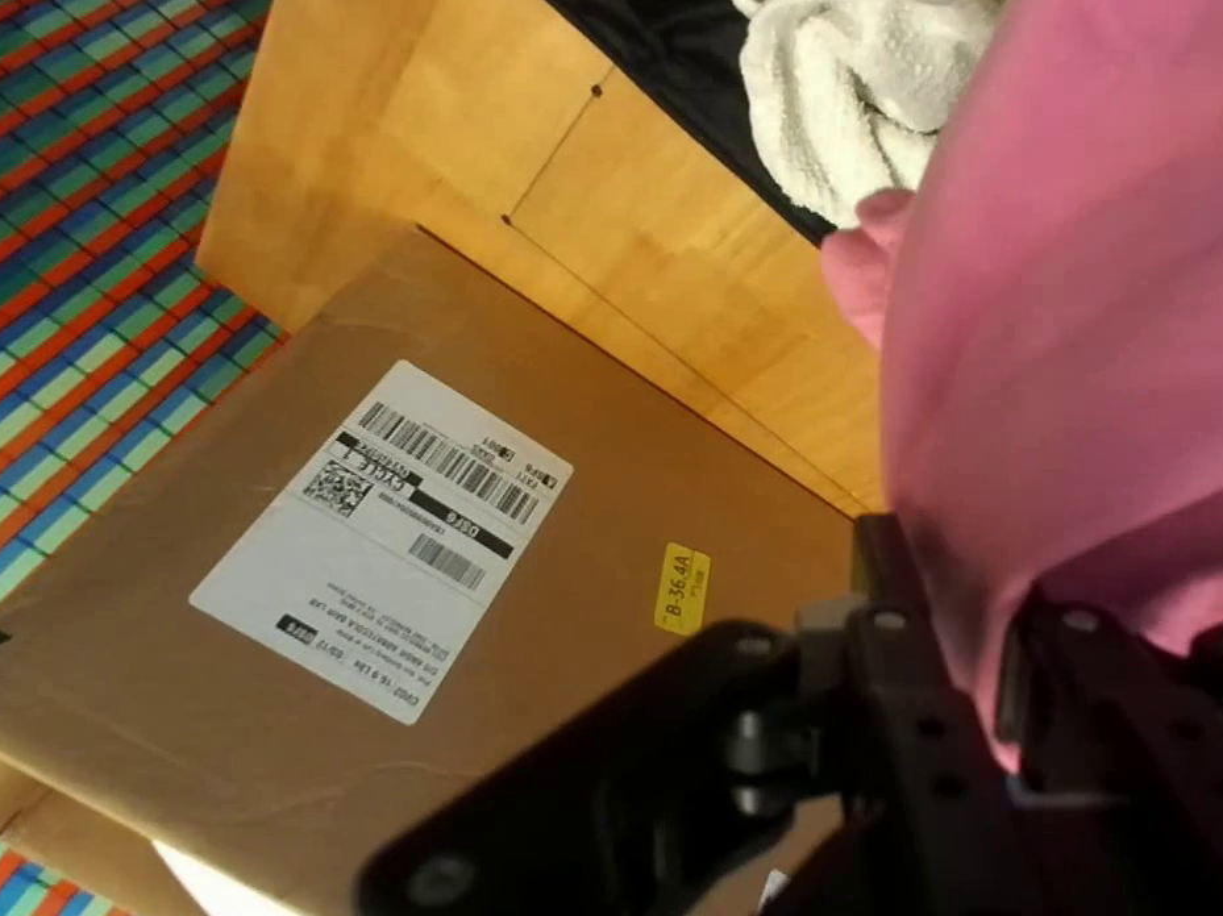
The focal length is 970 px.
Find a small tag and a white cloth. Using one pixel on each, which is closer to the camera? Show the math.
Small tag: at (686, 571), depth ≈ 50.1 cm
White cloth: at (868, 36), depth ≈ 30.8 cm
Depths: 30.8 < 50.1
Closer to the camera: white cloth
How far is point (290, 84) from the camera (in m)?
0.49
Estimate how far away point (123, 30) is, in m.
0.93
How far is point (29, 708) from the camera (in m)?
0.34
